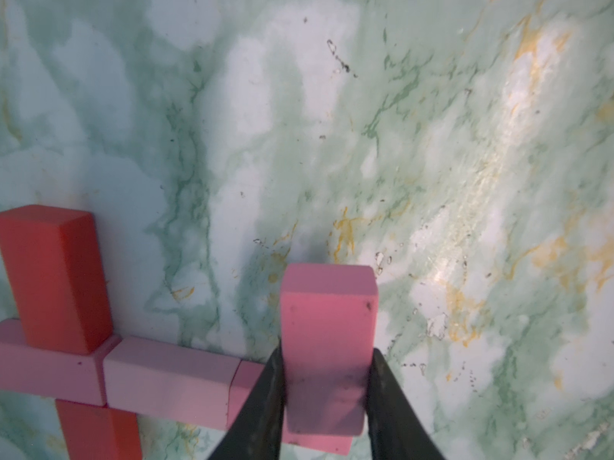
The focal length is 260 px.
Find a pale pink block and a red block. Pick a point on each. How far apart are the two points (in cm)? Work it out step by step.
Pale pink block: at (165, 380), depth ≈ 11.9 cm
Red block: at (47, 238), depth ≈ 10.2 cm
Difference across the image ≈ 7.3 cm
Depth difference = 11.9 - 10.2 = 1.7 cm
Straight-line distance = √(difference across the image² + depth difference²) = √(7.3² + 1.7²) = 7.5 cm
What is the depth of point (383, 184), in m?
0.102
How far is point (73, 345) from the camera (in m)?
0.117
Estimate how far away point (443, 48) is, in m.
0.089
